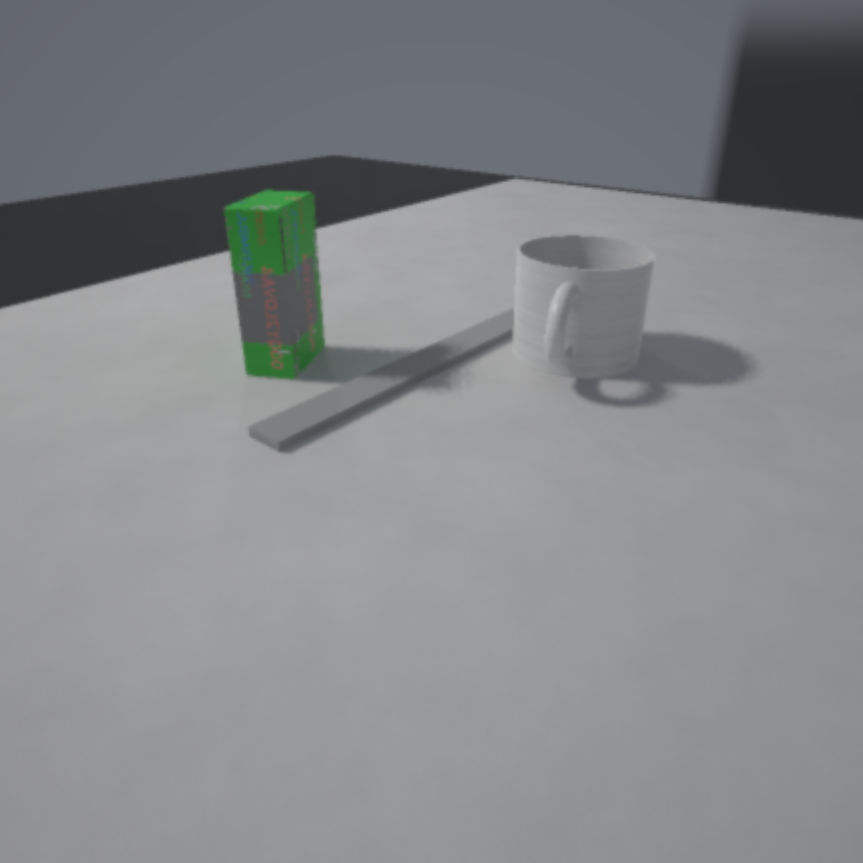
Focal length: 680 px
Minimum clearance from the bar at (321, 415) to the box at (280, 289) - 0.032 metres
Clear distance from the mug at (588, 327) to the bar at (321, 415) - 0.006 metres
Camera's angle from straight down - 60°
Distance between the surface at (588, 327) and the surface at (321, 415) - 0.150 metres
